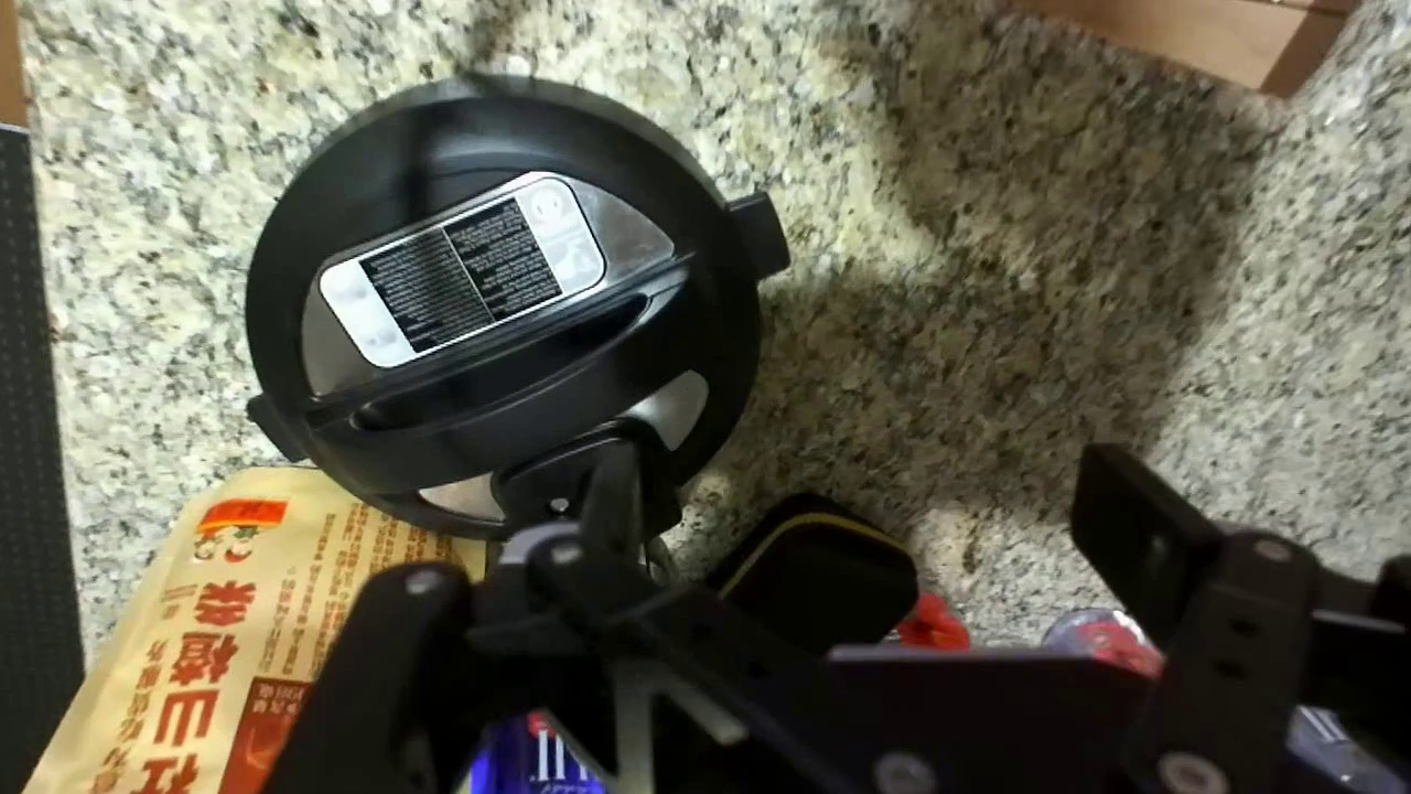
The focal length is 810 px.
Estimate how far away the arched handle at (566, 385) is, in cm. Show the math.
Physical size ≈ 17.3 cm
Endpoints: (332, 475), (717, 329)
Size in the image = √((717 - 332)² + (475 - 329)²) = 412 px
Depth = focal length × physical size / size in the image = 810 × 17.3 / 412 = 34.0 cm
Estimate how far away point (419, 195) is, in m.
0.300
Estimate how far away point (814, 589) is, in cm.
44.1
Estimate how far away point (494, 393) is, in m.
0.322
